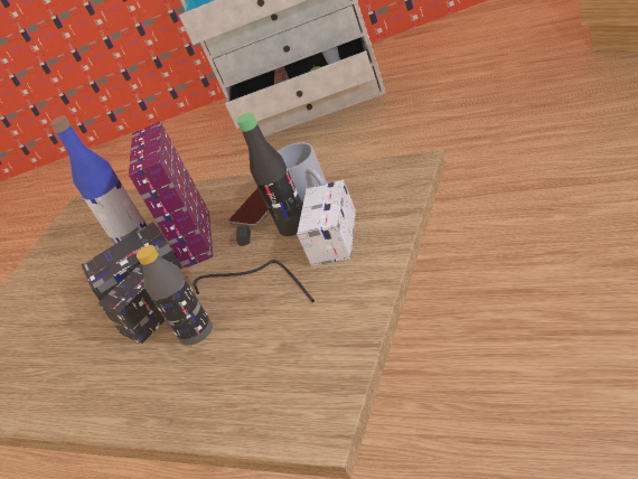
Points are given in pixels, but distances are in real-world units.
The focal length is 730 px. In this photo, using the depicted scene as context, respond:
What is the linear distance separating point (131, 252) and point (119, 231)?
0.099 meters

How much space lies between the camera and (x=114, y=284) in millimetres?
1289

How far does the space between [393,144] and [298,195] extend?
167.7 centimetres

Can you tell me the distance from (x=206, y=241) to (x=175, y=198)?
0.115m

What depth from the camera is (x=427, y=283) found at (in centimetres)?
223.2

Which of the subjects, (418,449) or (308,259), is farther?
(418,449)

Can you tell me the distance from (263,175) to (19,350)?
56.6 centimetres

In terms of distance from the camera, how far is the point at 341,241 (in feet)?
3.885

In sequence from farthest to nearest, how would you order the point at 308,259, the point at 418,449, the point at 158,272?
the point at 418,449, the point at 308,259, the point at 158,272

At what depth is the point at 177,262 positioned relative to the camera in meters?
1.329

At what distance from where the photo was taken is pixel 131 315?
1.191 m

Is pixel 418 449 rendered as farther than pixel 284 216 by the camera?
Yes

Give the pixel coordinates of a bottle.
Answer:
[100,186]

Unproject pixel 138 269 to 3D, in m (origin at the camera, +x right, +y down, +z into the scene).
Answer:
(-0.312, 0.051, 1.253)

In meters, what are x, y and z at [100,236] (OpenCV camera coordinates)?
(-0.470, -0.007, 1.558)

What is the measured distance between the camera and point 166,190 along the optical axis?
125.5cm

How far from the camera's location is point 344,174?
55.71 inches

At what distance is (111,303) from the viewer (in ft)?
3.932
